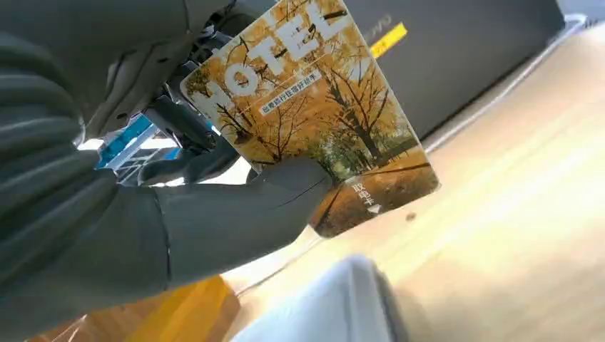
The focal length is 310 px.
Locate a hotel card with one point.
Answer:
[314,107]

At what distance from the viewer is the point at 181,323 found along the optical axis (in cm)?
24.5

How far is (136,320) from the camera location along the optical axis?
21.6 cm

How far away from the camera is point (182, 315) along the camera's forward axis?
0.25 meters
